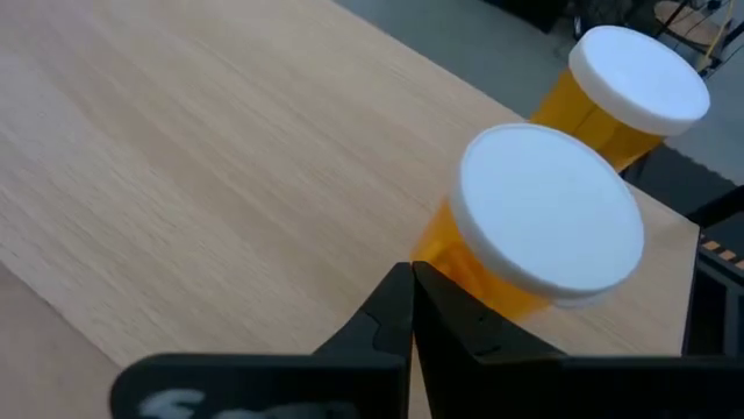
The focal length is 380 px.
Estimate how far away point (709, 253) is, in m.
0.214
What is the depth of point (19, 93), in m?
0.145
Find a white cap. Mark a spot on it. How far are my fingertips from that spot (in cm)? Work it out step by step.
Where the fingertips would meet: pixel (410, 275), depth ≈ 10.9 cm
White cap: pixel (636, 79), depth ≈ 11.8 cm
Forward = object depth − fingertip depth = 11.8 − 10.9 = 0.9 cm
Right of the fingertips ≈ 7.3 cm
Down from the fingertips ≈ -6.0 cm
Distance = √(forward² + right² + down²) = √(0.9² + 7.3² + (-6.0)²) = 9.5 cm
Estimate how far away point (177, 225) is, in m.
0.132
